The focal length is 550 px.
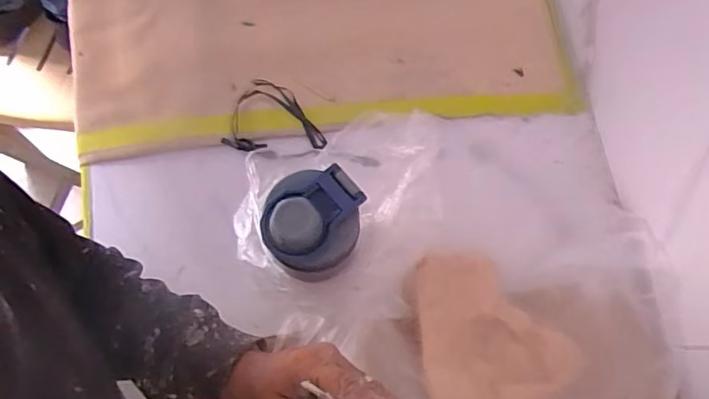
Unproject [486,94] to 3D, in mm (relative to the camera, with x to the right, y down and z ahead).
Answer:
(164, -131, 685)

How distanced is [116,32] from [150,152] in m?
0.162

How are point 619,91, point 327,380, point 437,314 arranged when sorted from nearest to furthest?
point 327,380
point 437,314
point 619,91

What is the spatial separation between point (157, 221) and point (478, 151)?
388 millimetres

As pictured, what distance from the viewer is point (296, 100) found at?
2.179ft

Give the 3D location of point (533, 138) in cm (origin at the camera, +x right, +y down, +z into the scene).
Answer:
(21.9, -7.5, 67.4)

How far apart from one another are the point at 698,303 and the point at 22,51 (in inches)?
48.22

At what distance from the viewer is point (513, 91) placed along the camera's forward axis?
0.686 metres

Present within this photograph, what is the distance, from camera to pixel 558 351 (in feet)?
1.913

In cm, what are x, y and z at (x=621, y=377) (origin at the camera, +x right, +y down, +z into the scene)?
(28.2, 18.9, 58.1)

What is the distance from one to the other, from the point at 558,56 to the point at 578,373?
1.241 feet

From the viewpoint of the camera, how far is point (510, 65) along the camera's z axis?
691mm

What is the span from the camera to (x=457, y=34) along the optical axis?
2.327 feet

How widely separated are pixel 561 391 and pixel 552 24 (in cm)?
44.0

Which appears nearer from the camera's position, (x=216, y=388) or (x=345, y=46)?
(x=216, y=388)

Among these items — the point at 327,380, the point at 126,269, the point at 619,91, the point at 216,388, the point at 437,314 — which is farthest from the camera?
the point at 619,91

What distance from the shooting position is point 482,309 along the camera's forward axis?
0.576m

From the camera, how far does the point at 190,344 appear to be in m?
0.421

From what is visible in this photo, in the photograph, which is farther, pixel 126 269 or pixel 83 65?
pixel 83 65

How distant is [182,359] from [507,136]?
1.494ft

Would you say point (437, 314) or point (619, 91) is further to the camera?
point (619, 91)

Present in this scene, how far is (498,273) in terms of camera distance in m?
0.592

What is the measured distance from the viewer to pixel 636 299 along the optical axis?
23.75 inches
